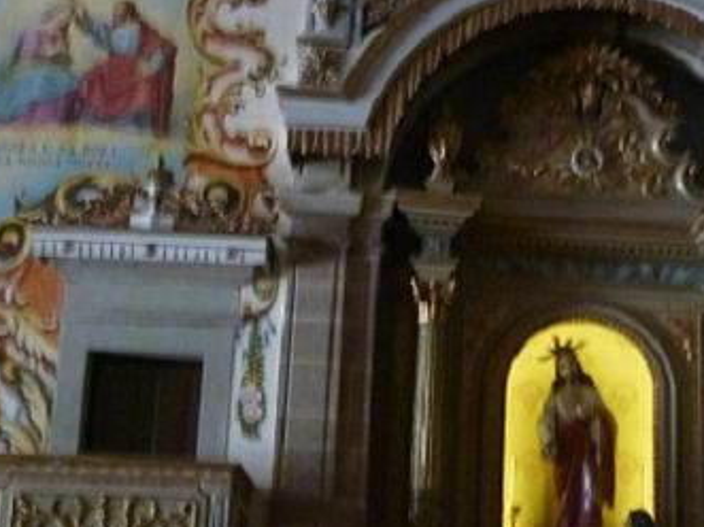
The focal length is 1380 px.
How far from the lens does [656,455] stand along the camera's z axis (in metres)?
8.52

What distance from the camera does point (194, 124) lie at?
9.26 meters

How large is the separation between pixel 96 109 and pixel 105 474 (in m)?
2.79

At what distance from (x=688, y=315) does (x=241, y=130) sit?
10.3 ft

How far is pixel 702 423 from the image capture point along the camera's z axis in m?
8.53

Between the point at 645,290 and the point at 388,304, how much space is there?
5.51 feet

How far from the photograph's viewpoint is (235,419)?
8.45m

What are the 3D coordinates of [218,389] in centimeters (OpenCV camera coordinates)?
(-81, 77, 850)

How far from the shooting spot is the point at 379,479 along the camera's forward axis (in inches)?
333

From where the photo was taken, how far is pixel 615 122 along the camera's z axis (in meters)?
9.19

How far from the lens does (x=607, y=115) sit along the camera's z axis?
9210mm

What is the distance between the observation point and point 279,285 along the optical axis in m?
8.68

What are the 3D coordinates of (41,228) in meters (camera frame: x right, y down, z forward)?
(-1.84, -0.19, 8.61)

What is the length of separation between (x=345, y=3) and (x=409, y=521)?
3.41 m

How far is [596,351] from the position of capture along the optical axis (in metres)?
8.99

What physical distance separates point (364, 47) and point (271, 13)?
38.4 inches

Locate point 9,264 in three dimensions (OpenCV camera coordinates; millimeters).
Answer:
(-2096, 24, 8891)

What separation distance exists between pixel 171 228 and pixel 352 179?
1.15 metres
